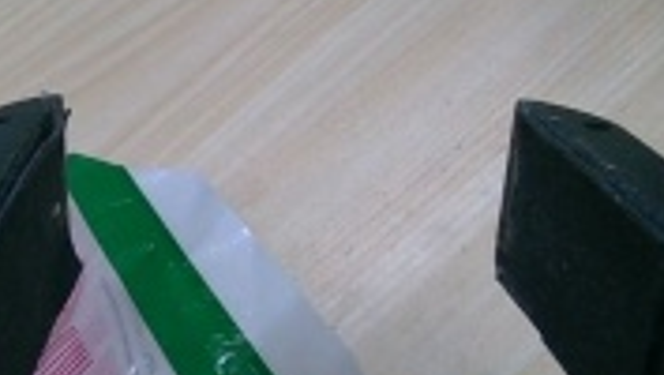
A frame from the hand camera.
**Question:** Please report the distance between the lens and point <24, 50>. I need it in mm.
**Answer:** 253 millimetres.

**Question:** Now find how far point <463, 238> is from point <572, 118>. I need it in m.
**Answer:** 0.087 metres.

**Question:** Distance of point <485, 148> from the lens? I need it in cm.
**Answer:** 20.4 centimetres.

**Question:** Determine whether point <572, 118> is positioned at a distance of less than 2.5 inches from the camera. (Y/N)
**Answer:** N.

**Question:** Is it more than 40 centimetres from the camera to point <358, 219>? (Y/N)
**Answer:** N.

